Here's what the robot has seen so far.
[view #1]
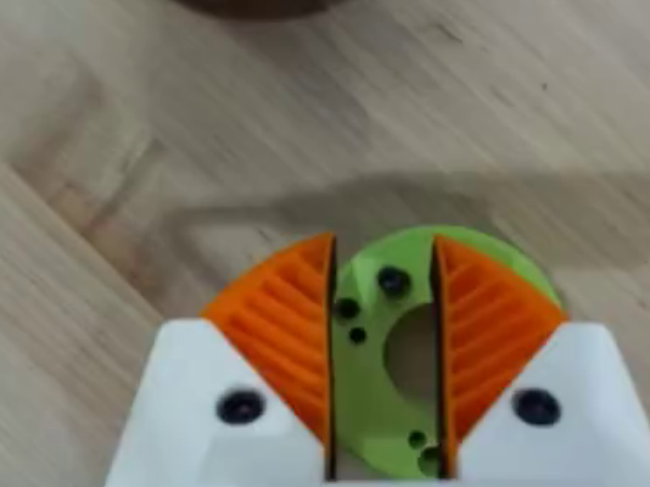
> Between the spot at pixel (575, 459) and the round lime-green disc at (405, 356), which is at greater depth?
The round lime-green disc at (405, 356).
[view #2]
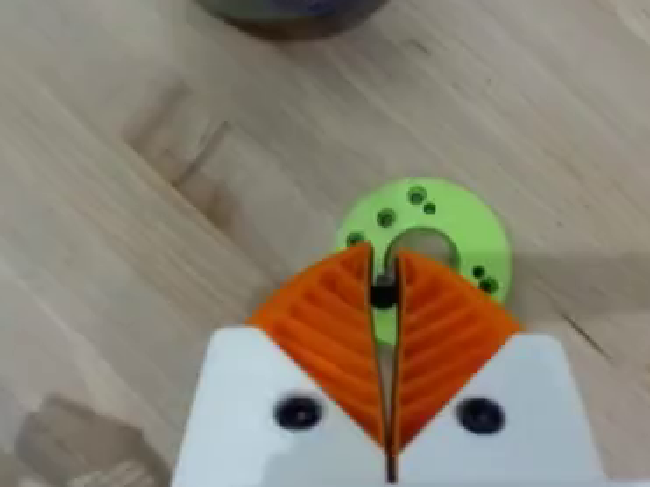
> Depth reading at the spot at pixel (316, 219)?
About 33.9 centimeters.
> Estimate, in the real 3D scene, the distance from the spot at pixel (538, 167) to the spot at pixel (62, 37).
About 26.4 centimeters.
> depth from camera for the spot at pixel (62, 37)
About 35.7 centimeters.
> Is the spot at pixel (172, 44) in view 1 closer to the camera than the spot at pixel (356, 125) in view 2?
Yes.
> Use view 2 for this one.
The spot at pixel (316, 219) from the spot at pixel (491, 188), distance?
About 9.4 centimeters.
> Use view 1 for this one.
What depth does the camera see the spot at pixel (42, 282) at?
About 24.5 centimeters.
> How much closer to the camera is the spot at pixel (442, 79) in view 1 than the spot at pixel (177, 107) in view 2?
12.2 centimeters.
